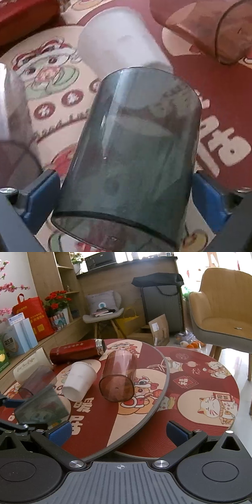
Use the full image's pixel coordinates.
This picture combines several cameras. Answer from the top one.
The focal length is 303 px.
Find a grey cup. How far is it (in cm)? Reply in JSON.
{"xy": [129, 158], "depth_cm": 12.6}
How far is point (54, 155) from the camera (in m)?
0.229
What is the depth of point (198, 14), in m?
0.237
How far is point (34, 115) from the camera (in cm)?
26.6
